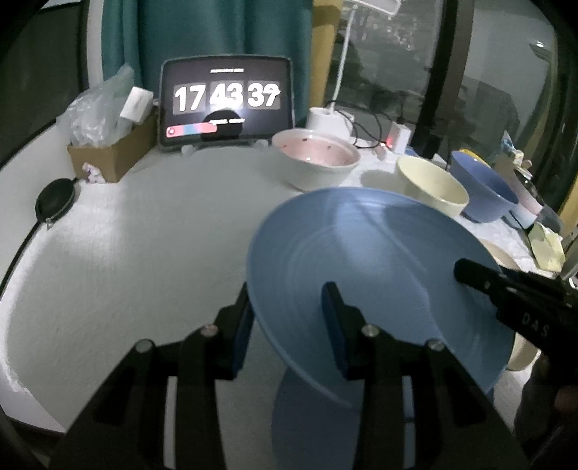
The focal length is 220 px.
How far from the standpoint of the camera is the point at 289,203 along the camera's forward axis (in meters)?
0.172

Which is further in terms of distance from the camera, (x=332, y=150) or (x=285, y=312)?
(x=332, y=150)

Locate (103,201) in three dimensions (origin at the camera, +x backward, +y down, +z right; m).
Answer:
(-0.236, -0.047, -0.266)

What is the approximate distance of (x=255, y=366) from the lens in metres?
0.140

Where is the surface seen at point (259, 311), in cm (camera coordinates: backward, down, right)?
(-9.7, 3.5, -1.4)

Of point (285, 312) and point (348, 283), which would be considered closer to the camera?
point (285, 312)

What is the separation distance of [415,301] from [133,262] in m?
0.250

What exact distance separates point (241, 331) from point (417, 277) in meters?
0.139

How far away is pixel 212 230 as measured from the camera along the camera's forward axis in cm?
22.7

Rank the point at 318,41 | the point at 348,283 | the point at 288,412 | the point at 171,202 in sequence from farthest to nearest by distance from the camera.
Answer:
the point at 318,41 → the point at 171,202 → the point at 348,283 → the point at 288,412

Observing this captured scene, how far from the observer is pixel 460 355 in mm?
94

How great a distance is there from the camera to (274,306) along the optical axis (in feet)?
0.381

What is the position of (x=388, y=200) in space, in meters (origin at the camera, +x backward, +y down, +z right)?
(-0.193, -0.032, 0.092)

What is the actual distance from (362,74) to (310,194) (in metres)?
0.512

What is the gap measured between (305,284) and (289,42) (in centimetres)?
42.0

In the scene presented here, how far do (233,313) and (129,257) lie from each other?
16.8 cm

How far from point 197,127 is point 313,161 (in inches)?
8.10

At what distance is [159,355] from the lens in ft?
0.216

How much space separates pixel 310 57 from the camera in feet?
1.076

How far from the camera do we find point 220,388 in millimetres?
124

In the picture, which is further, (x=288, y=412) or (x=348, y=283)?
(x=348, y=283)

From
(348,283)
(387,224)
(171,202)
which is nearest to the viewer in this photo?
(348,283)

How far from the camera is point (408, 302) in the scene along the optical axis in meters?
0.139
